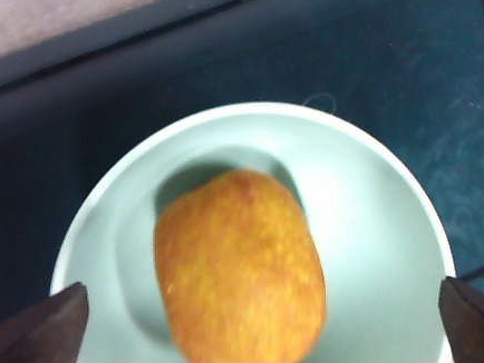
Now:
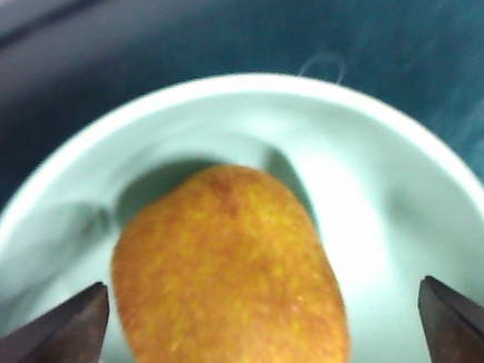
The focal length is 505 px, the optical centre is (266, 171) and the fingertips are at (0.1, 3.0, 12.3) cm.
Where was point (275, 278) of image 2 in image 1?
[276, 252]
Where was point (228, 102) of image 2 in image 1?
[247, 122]
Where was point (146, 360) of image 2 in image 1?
[177, 304]
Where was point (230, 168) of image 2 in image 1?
[247, 171]
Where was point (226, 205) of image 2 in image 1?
[245, 197]
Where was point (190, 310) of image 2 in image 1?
[213, 270]
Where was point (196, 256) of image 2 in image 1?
[220, 231]
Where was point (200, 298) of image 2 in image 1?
[221, 262]
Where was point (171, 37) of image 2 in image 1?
[206, 69]
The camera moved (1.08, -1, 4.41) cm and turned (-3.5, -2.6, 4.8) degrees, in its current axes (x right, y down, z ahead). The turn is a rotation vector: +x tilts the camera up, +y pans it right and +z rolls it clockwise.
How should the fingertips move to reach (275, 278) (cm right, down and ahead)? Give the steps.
Match in image 1: (276, 252)
Lens distortion: small
With the camera's turn undone = (276, 252) rotated by (3.5, 2.6, -4.8) degrees = (304, 219)
Parallax in y = 219 − 278 = -59 px
Pixels from centre = 219 − 171 = 48 px
Depth = (focal length × move down − pixels from centre × move ahead) / parallax = (505 × (-1) − 48 × 4.41) / (-59) = (-505 − 211.68) / (-59) = -716.68 / (-59) = 12.1 cm
Right of the camera = (x − centre x) × depth / focal length = (275 − 266) × 12.1 / 505 = 0.2 cm
Down from the camera = (y − centre y) × depth / focal length = (278 − 171) × 12.1 / 505 = 2.6 cm
Offset = (right, down, depth) − fingertips = (0.2, 2.6, 12.1) − (0.1, 3.0, 12.3) = (0.1, -0.4, -0.2) cm
Between the fingers? yes
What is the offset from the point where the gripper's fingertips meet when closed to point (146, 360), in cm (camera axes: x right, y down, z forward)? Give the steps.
Match in image 1: (177, 304)
Lens distortion: small
With the camera's turn undone = (177, 304) rotated by (3.5, 2.6, -4.8) degrees = (211, 277)
Parallax in y = 277 − 360 = -83 px
Pixels from centre = 277 − 171 = 106 px
Depth = (focal length × move down − pixels from centre × move ahead) / parallax = (505 × (-1) − 106 × 4.41) / (-83) = (-505 − 467.46) / (-83) = -972.46 / (-83) = 11.7 cm
Right of the camera = (x − centre x) × depth / focal length = (146 − 266) × 11.7 / 505 = -2.8 cm
Down from the camera = (y − centre y) × depth / focal length = (360 − 171) × 11.7 / 505 = 4.4 cm
Offset = (right, down, depth) − fingertips = (-2.8, 4.4, 11.7) − (0.1, 3.0, 12.3) = (-2.9, 1.4, -0.6) cm
Between the fingers? maybe
